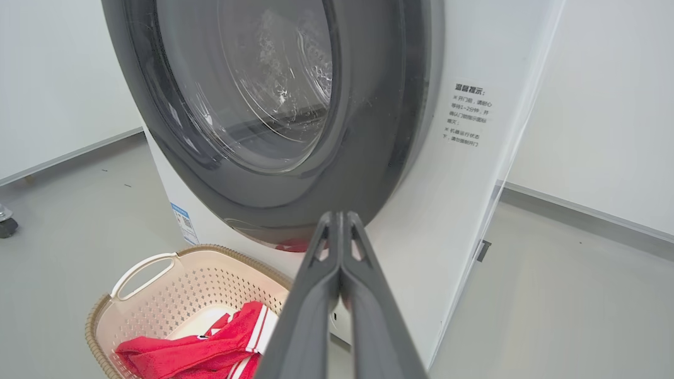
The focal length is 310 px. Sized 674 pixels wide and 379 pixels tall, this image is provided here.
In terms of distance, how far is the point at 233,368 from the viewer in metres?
0.40

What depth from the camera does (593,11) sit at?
608mm

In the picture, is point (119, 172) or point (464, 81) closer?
point (464, 81)

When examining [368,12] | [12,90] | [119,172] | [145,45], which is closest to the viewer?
[368,12]

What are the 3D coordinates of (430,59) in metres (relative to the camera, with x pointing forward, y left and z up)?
(0.225, -0.065, 0.090)

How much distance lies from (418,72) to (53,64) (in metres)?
1.11

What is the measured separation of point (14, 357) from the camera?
0.46 metres

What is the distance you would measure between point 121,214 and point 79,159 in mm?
498

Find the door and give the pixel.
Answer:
(277, 92)

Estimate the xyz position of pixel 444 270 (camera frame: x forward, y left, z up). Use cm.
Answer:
(32.0, -11.2, -8.5)

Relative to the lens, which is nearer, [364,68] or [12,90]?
[364,68]

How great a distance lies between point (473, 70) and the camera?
0.756 ft

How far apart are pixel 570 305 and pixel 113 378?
0.78m

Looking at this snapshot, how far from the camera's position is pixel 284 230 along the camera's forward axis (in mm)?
377

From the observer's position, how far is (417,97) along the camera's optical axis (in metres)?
0.23

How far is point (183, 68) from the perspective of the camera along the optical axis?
0.44m

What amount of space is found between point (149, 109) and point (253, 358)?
1.321 feet

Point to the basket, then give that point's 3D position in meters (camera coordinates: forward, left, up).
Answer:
(113, 318), at (0.415, 0.325, -0.187)

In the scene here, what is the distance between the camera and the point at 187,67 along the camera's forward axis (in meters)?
0.45
